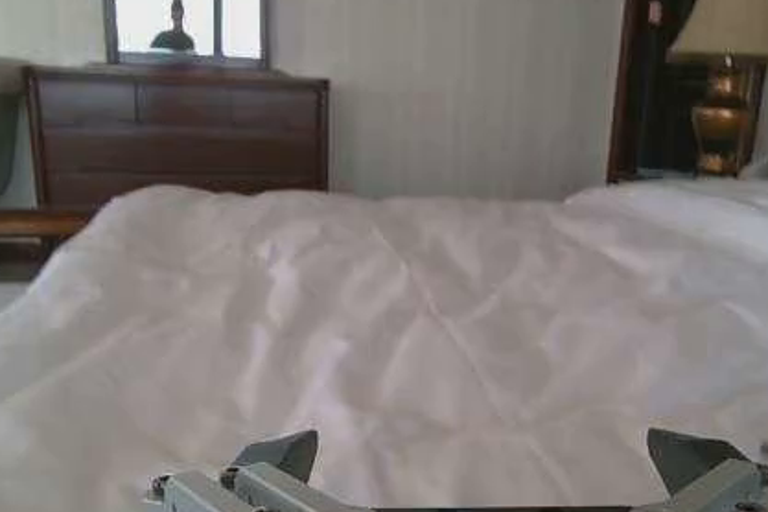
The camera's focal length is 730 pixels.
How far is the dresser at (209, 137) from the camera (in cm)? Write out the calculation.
Actual span ≈ 113.5 cm
Opposite edges: (32, 137), (326, 137)
Apparent span = 326 - 32 = 294 px
Distance = focal length * actual span / apparent span = 730 * 113.5 / 294 = 281.8 cm
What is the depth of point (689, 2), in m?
3.602
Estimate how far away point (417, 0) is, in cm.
350.8
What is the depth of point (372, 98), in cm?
357.7
